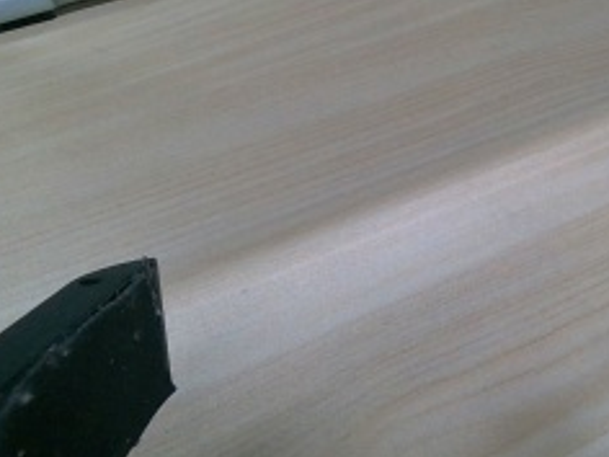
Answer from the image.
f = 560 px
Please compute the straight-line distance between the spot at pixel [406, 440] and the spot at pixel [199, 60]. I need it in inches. Around 4.9in, point to point.
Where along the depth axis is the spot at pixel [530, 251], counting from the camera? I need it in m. About 0.134m from the camera.
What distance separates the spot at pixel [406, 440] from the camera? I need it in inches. It's about 4.4in away.
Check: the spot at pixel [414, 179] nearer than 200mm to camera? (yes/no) yes
